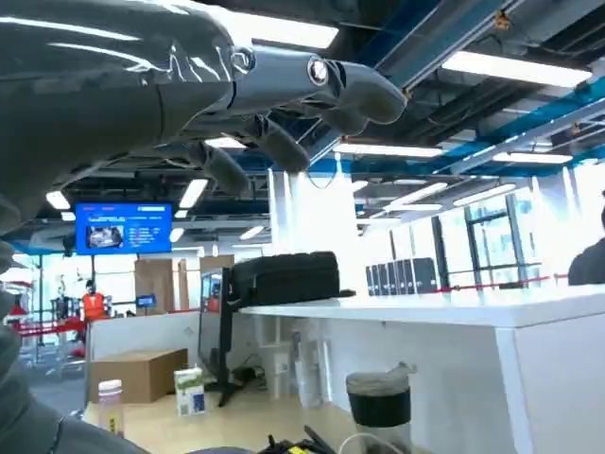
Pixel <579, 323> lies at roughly 31cm from the camera.
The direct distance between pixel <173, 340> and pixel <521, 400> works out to 129cm.
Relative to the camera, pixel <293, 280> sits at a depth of 96cm.
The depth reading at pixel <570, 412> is 29cm.
